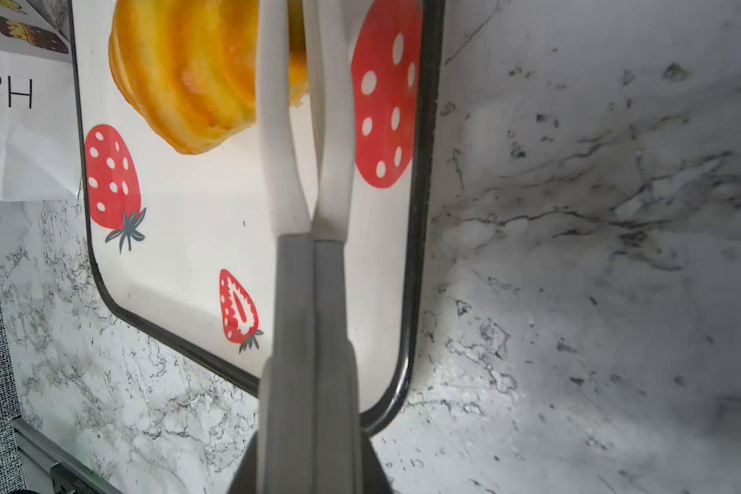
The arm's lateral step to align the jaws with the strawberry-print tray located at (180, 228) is 9 centimeters left.
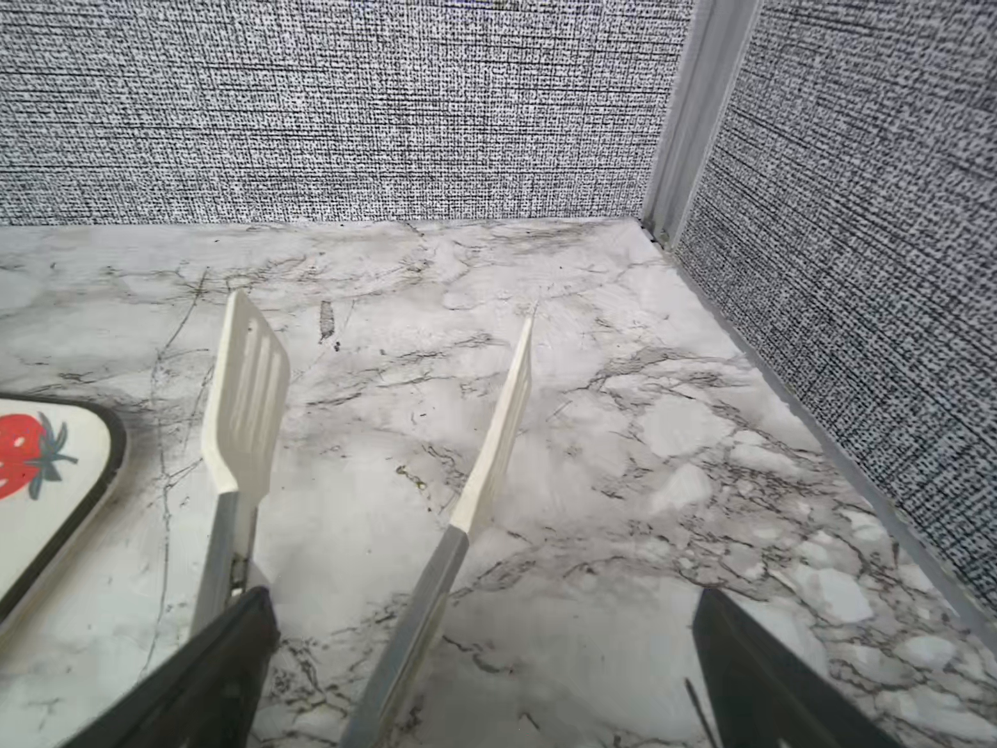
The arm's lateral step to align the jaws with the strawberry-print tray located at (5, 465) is 24 centimeters left.
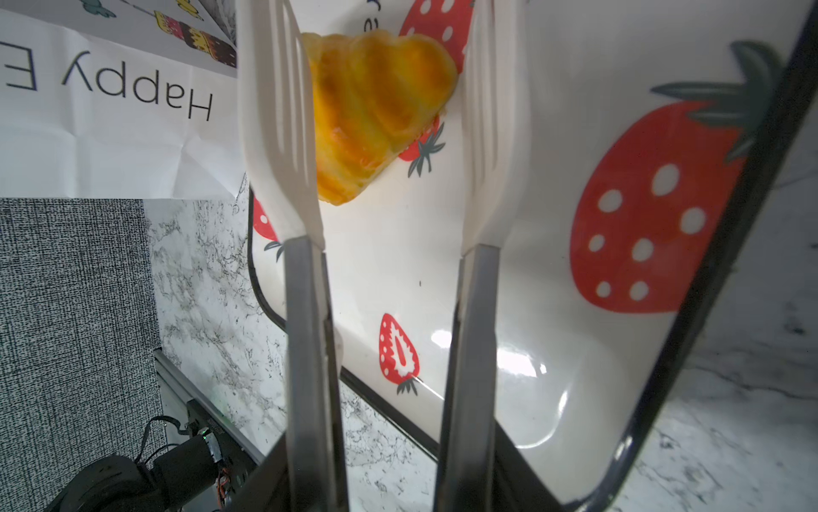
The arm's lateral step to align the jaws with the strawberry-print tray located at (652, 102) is 8 centimeters right.
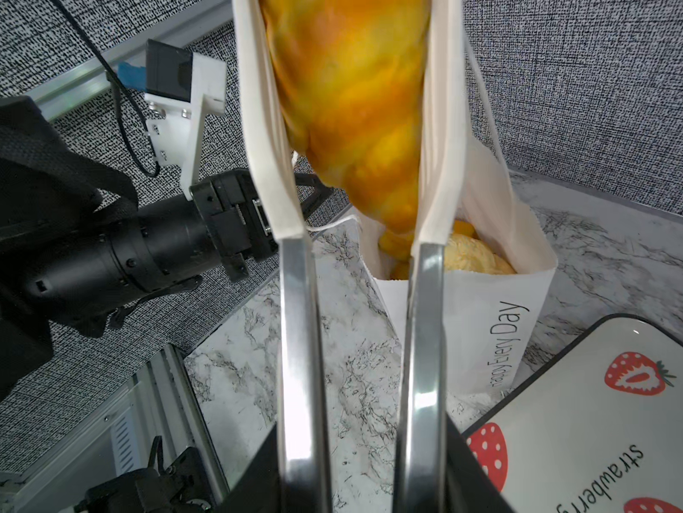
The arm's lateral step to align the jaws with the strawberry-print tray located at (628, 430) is 28 centimeters right.
